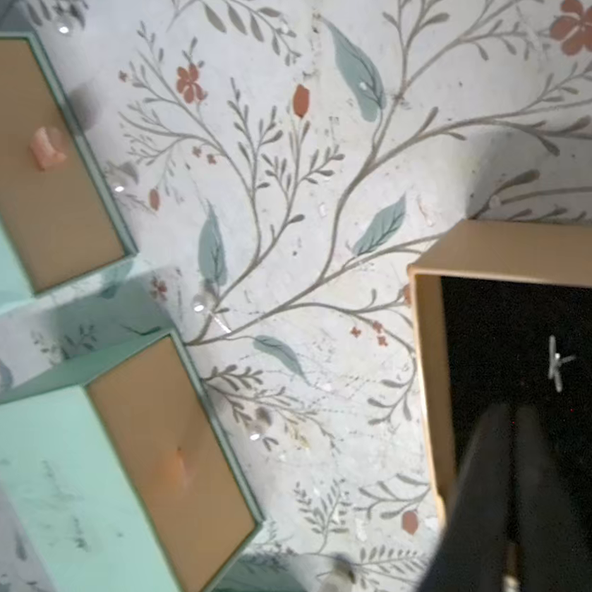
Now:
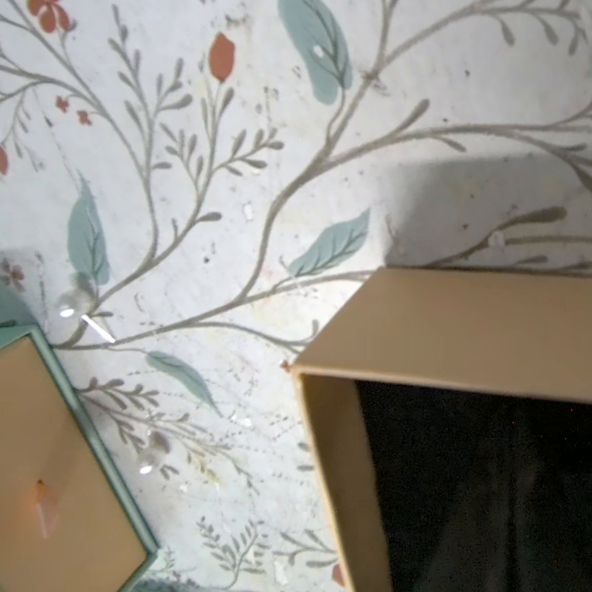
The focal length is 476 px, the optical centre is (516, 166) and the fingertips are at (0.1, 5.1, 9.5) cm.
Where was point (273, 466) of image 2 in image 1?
[350, 424]
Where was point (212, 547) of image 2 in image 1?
[305, 511]
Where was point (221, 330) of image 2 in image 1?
[307, 309]
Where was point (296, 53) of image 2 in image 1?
[349, 89]
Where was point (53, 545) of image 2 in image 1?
[190, 497]
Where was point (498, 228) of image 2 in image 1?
[494, 193]
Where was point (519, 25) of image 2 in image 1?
[490, 45]
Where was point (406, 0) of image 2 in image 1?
[416, 42]
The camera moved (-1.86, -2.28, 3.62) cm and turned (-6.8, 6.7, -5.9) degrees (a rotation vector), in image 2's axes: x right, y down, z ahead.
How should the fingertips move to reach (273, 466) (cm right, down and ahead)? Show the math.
Match in image 1: (350, 424)
Lens distortion: small
With the camera's turn undone = (350, 424) rotated by (6.8, -6.7, 5.9) degrees = (272, 345)
Shift in y = 345 - 466 = -121 px
Pixels from centre = 345 - 166 = 179 px
Depth = (focal length * move down - pixels from centre * move ahead) / shift = (476 * (-2.28) - 179 * 3.62) / (-121) = (-1085.28 - 647.98) / (-121) = -1733.26 / (-121) = 14.3 cm
Right of the camera ≈ -7.2 cm
Down from the camera ≈ 8.4 cm
Offset = (right, down, depth) - fingertips = (-7.2, 8.4, 14.3) - (0.1, 5.1, 9.5) = (-7.3, 3.3, 4.8) cm
Between the fingers? no
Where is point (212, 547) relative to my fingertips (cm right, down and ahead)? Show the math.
Match in image 1: (305, 511)
Lens distortion: small
With the camera's turn undone = (305, 511) rotated by (6.8, -6.7, 5.9) degrees = (221, 424)
Shift in y = 424 - 547 = -123 px
Pixels from centre = 424 - 166 = 258 px
Depth = (focal length * move down - pixels from centre * move ahead) / shift = (476 * (-2.28) - 258 * 3.62) / (-123) = (-1085.28 - 933.96) / (-123) = -2019.24 / (-123) = 16.4 cm
Right of the camera ≈ -10.5 cm
Down from the camera ≈ 12.3 cm
Offset = (right, down, depth) - fingertips = (-10.5, 12.3, 16.4) - (0.1, 5.1, 9.5) = (-10.6, 7.2, 6.9) cm
Between the fingers? no
